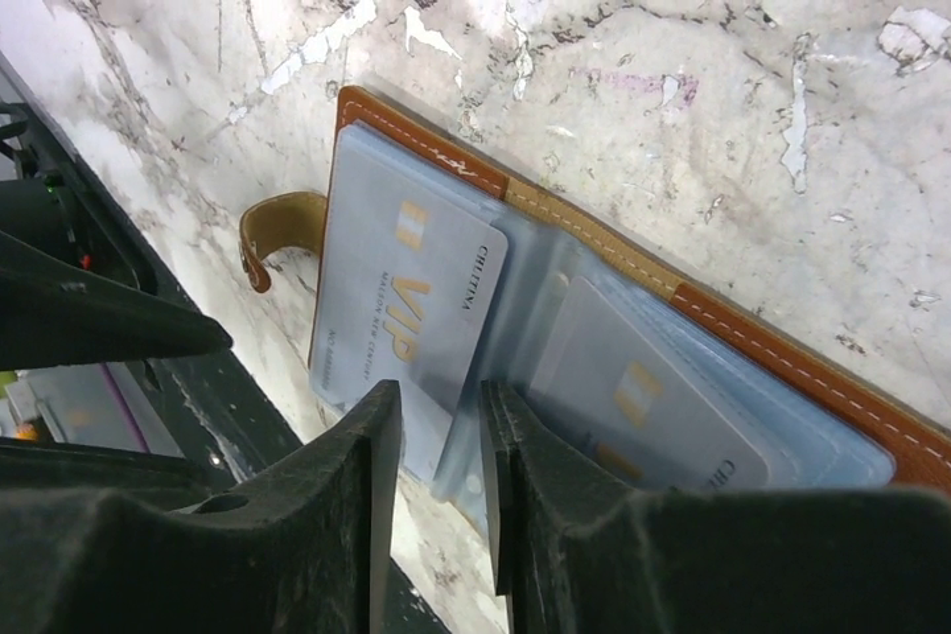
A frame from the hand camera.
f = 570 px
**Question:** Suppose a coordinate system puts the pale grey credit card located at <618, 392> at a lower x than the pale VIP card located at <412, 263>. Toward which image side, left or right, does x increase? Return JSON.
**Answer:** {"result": "left"}

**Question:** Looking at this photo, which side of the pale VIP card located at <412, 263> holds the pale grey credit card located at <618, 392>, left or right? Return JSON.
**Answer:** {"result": "right"}

